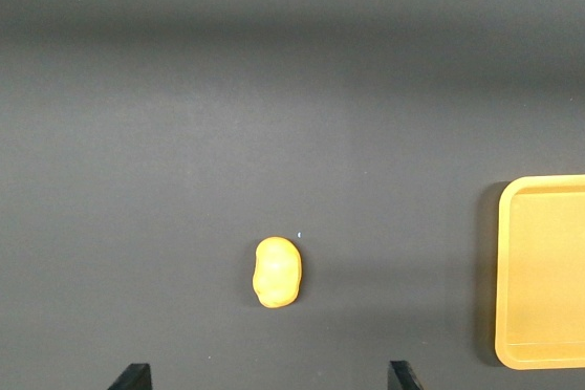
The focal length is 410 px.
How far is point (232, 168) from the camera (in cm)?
55.8
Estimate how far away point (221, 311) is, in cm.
58.5
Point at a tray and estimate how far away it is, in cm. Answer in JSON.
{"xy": [562, 272], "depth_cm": 56.5}
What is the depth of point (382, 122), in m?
0.548
